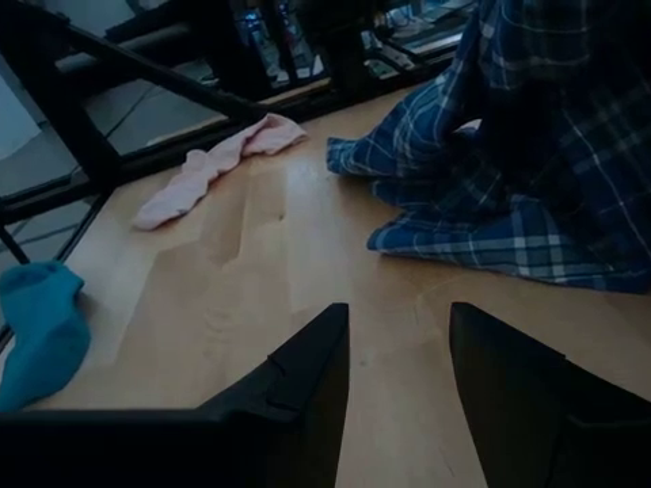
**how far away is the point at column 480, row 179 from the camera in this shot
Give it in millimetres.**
approximately 298 mm

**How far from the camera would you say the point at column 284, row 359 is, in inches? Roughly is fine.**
approximately 3 in

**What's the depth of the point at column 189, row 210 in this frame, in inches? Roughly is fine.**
approximately 19 in

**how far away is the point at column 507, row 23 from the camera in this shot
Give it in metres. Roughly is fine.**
approximately 0.20 m

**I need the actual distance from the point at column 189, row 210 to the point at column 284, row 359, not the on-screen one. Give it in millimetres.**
approximately 430 mm

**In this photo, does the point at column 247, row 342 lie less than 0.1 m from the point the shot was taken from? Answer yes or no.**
no

